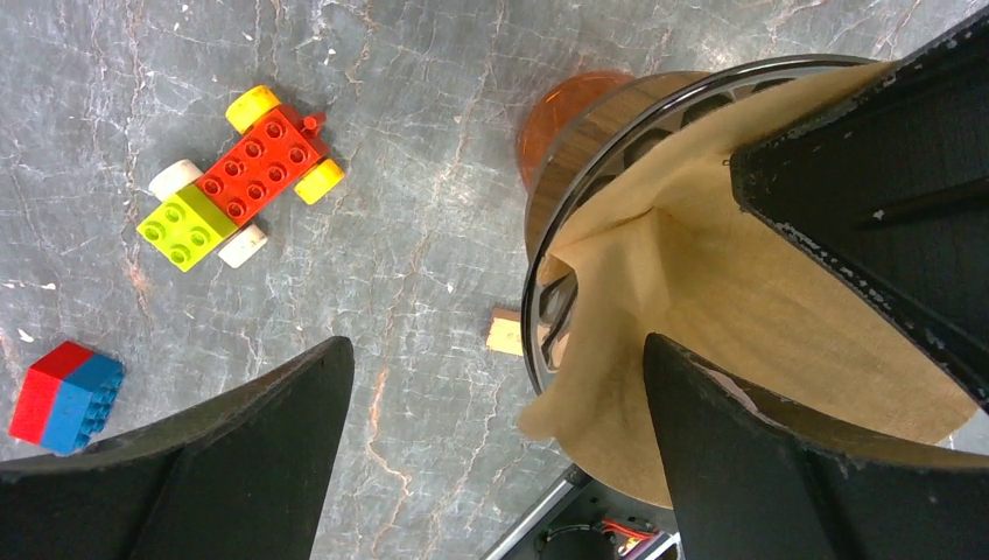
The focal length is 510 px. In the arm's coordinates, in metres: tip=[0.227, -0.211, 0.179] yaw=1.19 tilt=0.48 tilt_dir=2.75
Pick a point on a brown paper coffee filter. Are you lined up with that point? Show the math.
Brown paper coffee filter: at (688, 273)
Where the gripper would land: (497, 201)
Gap right in the picture ≈ 0.058 m
Gap up in the picture ≈ 0.018 m (as if seen from straight overhead; perspective puts the point's pixel below the landing spot)
Picture right, in the arm's axes = (cos(yaw), sin(yaw)) = (cos(1.19), sin(1.19)) = (0.372, 0.928)
Picture up, in the arm's axes = (-sin(yaw), cos(yaw)) = (-0.928, 0.372)
Move = gap right × picture right + gap up × picture up = 0.058 × (0.372, 0.928) + 0.018 × (-0.928, 0.372) = (0.005, 0.061) m
New position = tip + move = (0.227, -0.211) + (0.005, 0.061) = (0.232, -0.150) m
Distance to move = √(0.005² + 0.061²) = 0.061 m
Lined up (within 0.02 m)? 0.061 ≥ 0.02, so no
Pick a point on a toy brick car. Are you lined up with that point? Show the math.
Toy brick car: at (215, 198)
Where the gripper would land: (497, 201)
Gap right in the picture ≈ -0.152 m
Gap up in the picture ≈ 0.011 m
Picture right, in the arm's axes = (cos(yaw), sin(yaw)) = (cos(1.19), sin(1.19)) = (0.372, 0.928)
Picture up, in the arm's axes = (-sin(yaw), cos(yaw)) = (-0.928, 0.372)
Move = gap right × picture right + gap up × picture up = -0.152 × (0.372, 0.928) + 0.011 × (-0.928, 0.372) = (-0.067, -0.137) m
New position = tip + move = (0.227, -0.211) + (-0.067, -0.137) = (0.160, -0.348) m
Distance to move = √((-0.067)² + (-0.137)²) = 0.153 m
Lined up (within 0.02 m)? 0.153 ≥ 0.02, so no
